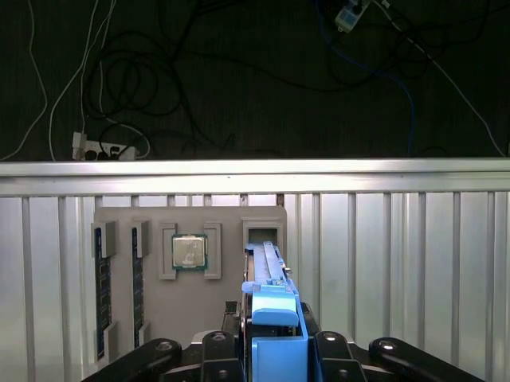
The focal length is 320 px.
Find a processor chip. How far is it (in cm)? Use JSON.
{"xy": [190, 250], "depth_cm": 32.8}
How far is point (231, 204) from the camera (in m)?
0.35
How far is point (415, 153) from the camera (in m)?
1.21
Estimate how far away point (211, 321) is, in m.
0.34
